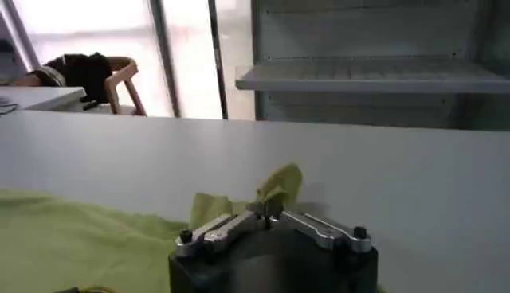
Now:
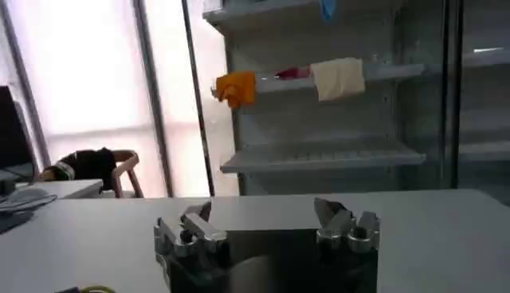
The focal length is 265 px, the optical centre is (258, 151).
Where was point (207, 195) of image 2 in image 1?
[219, 117]
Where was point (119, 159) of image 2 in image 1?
[115, 67]
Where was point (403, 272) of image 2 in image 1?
out of view
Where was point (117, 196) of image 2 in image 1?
[113, 111]
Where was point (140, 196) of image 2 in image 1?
[141, 112]
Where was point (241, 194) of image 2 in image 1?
[258, 119]
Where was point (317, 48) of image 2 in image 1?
out of view
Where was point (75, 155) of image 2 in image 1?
[63, 60]
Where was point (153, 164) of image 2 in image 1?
[155, 74]
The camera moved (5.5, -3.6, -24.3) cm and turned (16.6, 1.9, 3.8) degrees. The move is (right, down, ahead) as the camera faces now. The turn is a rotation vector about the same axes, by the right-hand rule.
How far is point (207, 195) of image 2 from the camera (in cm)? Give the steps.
Match in image 1: (219, 117)
Lens distortion: small
Without the rotation = (219, 117) rotated by (-16.6, -1.9, -3.8) degrees = (210, 197)
Disparity in x = 210 - 207 = 3 px, too small to triangulate
Depth ≈ 201.1 cm
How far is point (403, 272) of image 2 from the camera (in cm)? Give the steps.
Match in image 1: out of view, so can't triangulate
Depth ≈ 35.5 cm
